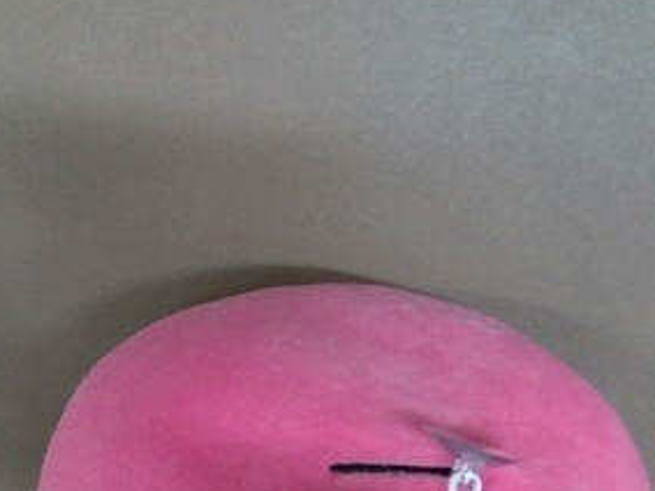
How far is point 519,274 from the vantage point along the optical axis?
0.326 meters

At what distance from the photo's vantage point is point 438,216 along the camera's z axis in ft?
1.060

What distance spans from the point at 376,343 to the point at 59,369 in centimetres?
14.9

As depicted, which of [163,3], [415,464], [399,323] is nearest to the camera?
[415,464]

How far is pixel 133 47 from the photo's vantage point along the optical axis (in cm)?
31.4

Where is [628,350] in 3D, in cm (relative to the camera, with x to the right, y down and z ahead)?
(11.1, 3.9, 33.1)

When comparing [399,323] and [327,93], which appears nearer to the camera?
[399,323]

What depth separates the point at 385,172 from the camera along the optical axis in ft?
1.052

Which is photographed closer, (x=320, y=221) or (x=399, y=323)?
(x=399, y=323)

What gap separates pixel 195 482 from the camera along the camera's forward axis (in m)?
0.210

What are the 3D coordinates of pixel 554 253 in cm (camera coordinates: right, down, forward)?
(8.1, 0.4, 32.5)

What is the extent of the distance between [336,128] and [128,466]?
146mm

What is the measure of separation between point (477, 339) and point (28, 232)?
0.555 ft

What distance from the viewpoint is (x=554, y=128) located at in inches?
12.53

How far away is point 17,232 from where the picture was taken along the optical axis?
324 mm

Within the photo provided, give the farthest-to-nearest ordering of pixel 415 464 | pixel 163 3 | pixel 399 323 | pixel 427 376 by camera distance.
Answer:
pixel 163 3
pixel 399 323
pixel 427 376
pixel 415 464

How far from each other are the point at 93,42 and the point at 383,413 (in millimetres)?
176

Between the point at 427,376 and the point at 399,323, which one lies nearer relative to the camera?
the point at 427,376

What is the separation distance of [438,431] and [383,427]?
0.043 ft

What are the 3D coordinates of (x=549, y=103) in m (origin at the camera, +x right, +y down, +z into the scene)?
(0.076, -0.048, 0.317)

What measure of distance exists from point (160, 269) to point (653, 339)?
18.3cm

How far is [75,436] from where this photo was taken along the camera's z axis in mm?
247

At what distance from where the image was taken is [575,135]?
0.319 m
